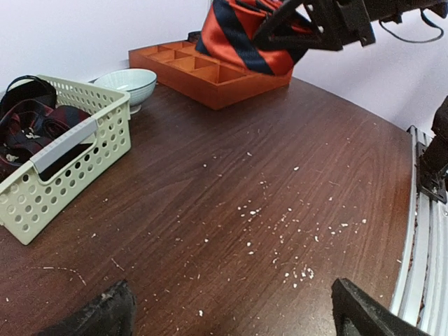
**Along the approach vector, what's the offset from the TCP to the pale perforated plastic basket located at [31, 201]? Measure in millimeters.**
79 millimeters.

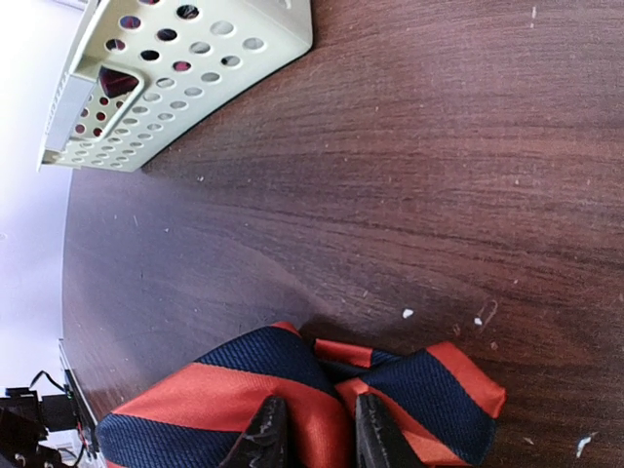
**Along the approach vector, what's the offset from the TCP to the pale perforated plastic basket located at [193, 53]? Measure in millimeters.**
70 millimeters.

